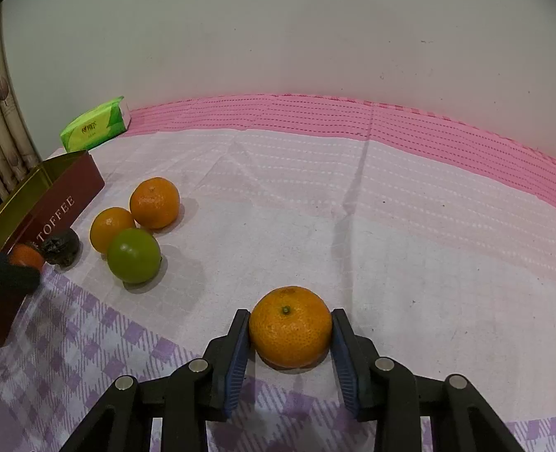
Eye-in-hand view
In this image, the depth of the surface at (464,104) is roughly 28.5 cm.
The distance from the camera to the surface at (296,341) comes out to 9.4 cm.
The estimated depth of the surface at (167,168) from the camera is 25.2 cm.
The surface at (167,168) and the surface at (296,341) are 23.0 cm apart.
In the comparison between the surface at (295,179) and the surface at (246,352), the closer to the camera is the surface at (246,352).
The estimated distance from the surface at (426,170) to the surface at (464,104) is 21.4 cm.
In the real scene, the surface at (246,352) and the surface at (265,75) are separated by 41.7 cm, point to point.
